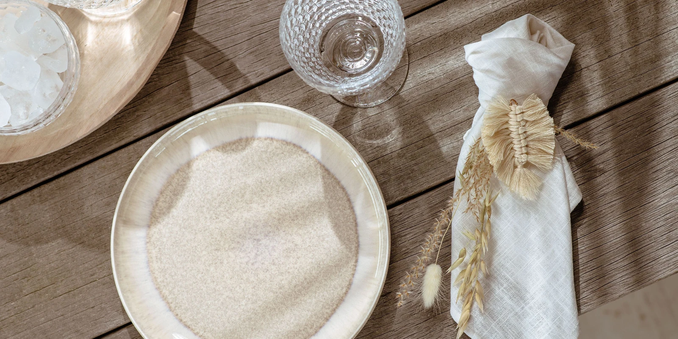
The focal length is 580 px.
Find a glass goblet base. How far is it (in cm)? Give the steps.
Position in the image: (380, 88)
Edge pixels: (348, 105), (409, 69)
Span in pixels = √((409 − 348)² + (105 − 69)²) = 71 px
Actual span ≈ 6.4 cm
Distance = focal length × actual span / span in pixels = 580 × 6.4 / 71 = 52.3 cm
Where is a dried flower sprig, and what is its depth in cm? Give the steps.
Position in the image: (424, 254)
Edge pixels: (397, 306), (453, 200)
Span in pixels = √((453 − 397)² + (306 − 200)²) = 120 px
Actual span ≈ 10.6 cm
Distance = focal length × actual span / span in pixels = 580 × 10.6 / 120 = 51.2 cm
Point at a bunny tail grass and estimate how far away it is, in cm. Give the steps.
Position in the image: (431, 284)
Edge pixels: (426, 308), (435, 264)
Span in pixels = √((435 − 426)² + (308 − 264)²) = 45 px
Actual span ≈ 3.9 cm
Distance = focal length × actual span / span in pixels = 580 × 3.9 / 45 = 50.3 cm
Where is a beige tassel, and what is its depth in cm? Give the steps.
Position in the image: (519, 143)
Edge pixels: (512, 100), (527, 198)
Span in pixels = √((527 − 512)² + (198 − 100)²) = 99 px
Actual span ≈ 8.3 cm
Distance = focal length × actual span / span in pixels = 580 × 8.3 / 99 = 48.6 cm
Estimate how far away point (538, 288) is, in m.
0.493
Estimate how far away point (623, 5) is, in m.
0.525
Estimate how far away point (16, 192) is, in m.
0.536
